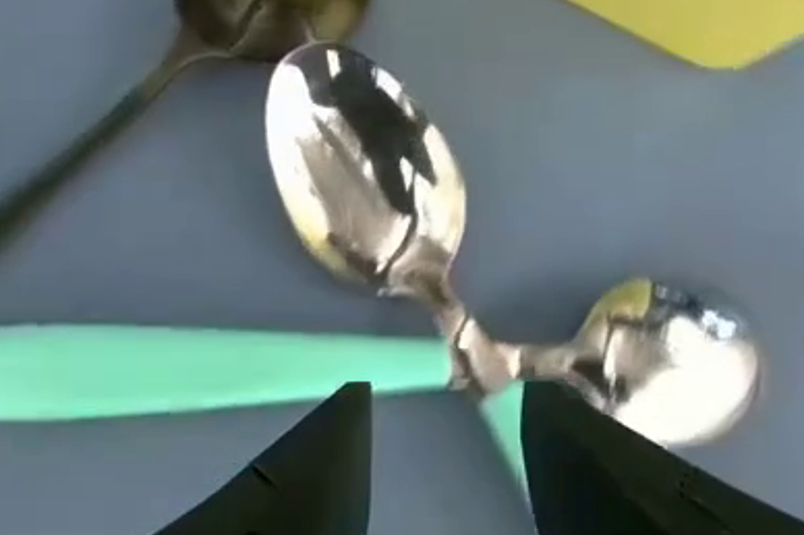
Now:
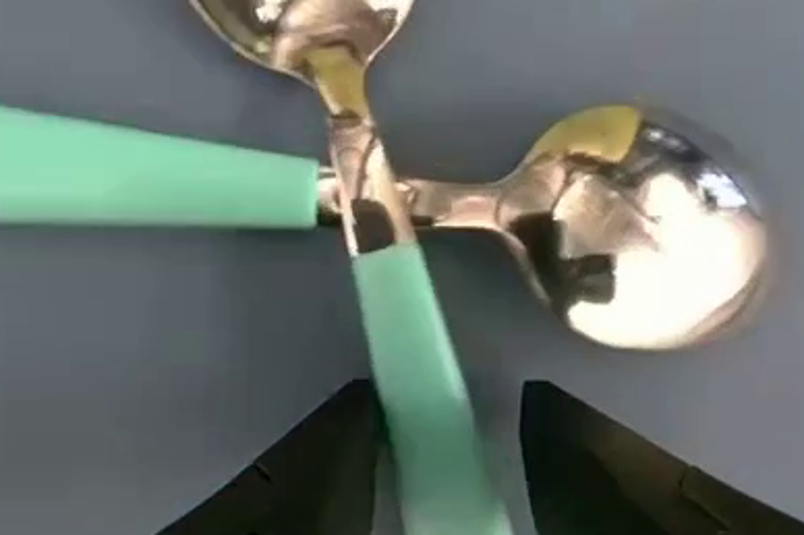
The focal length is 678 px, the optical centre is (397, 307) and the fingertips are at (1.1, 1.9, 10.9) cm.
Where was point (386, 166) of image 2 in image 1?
[481, 336]
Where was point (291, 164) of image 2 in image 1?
[408, 342]
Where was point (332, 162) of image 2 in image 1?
[442, 336]
